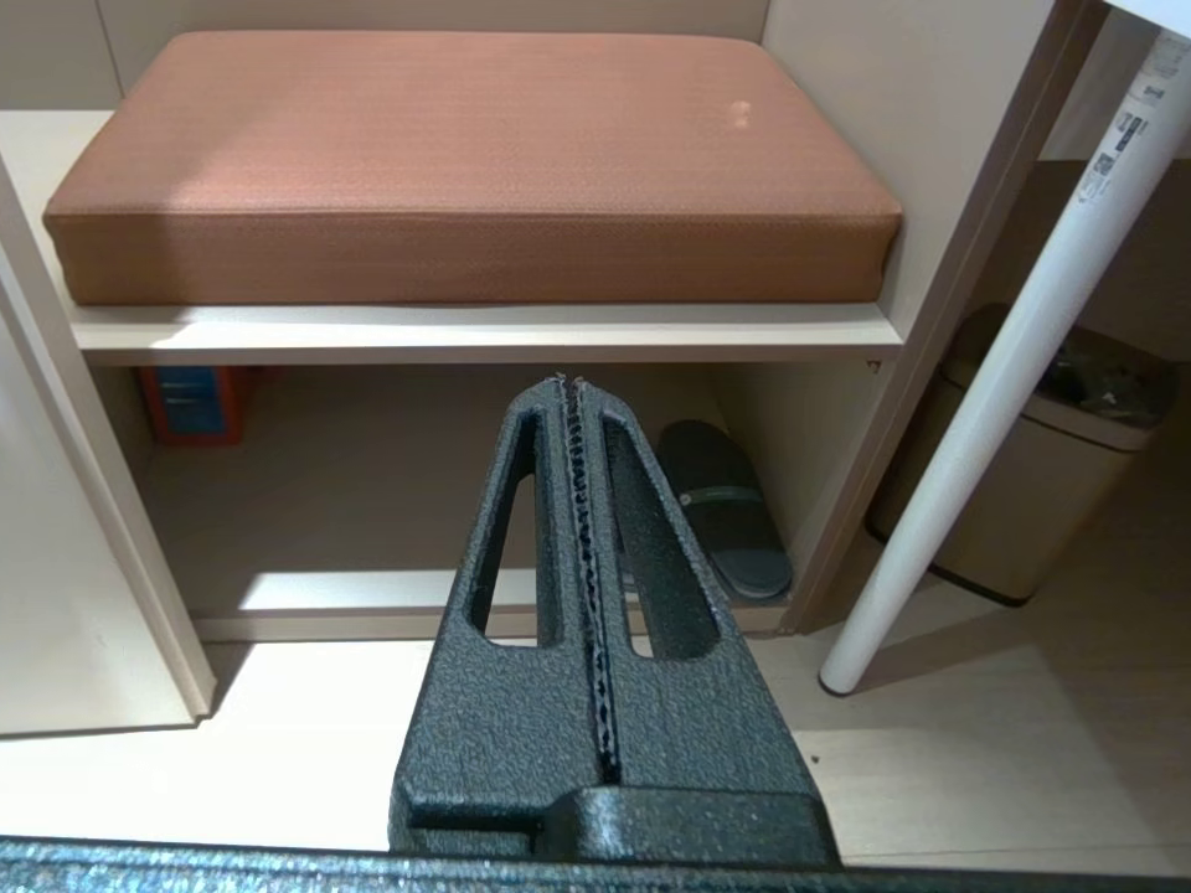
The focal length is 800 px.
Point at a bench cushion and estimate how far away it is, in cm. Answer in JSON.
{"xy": [321, 165], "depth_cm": 66.2}
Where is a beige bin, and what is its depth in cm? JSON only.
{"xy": [1106, 395], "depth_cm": 79.6}
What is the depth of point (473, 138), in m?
0.71
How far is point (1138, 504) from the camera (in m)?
1.08
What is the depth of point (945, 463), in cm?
65.5
